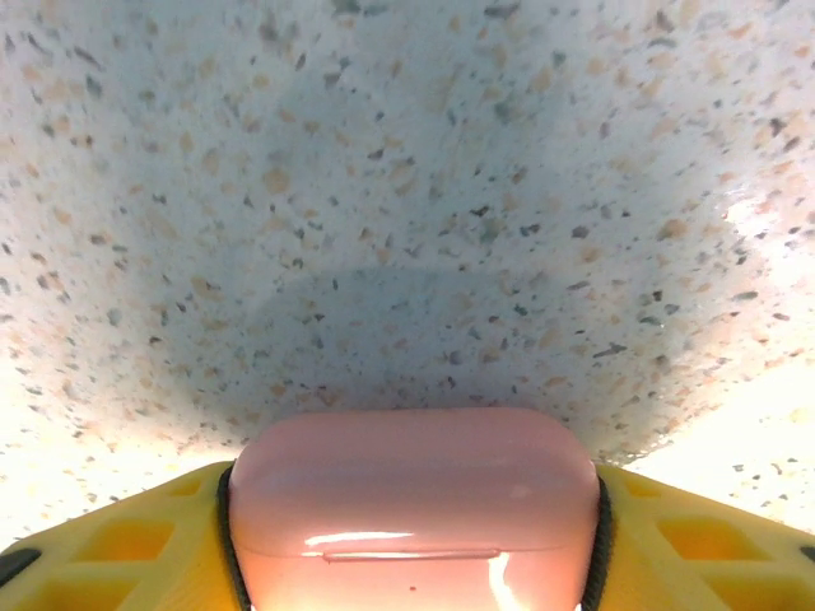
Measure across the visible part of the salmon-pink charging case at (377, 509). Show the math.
Physical span ≈ 5.7 cm
Edges: (229, 509), (597, 509)
Apparent span = 597 - 229 = 368 px
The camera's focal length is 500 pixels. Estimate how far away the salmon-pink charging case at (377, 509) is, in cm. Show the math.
Depth = focal length × physical span / apparent span = 500 × 5.7 / 368 = 7.7 cm
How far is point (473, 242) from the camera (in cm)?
8.0
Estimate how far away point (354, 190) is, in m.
0.08
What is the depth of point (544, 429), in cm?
8.0
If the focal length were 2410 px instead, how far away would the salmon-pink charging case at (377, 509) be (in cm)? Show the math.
Depth = focal length × physical span / apparent span = 2410 × 5.7 / 368 = 37.3 cm
